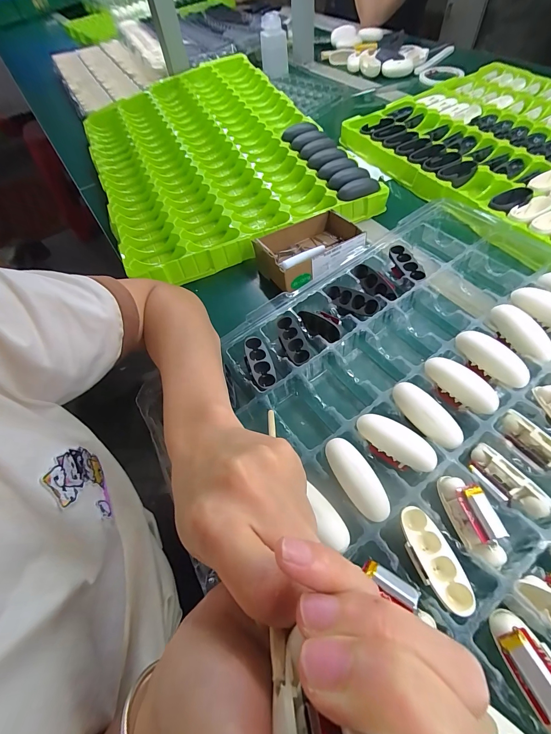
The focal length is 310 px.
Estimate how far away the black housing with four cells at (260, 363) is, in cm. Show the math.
Edge pixels: (251, 336), (268, 390)
Physical size ≈ 5.7 cm
Size in the image = sqrt((268 - 251)^2 + (390 - 336)^2) = 57 px
Depth = focal length * physical size / size in the image = 310 * 5.7 / 57 = 31.0 cm
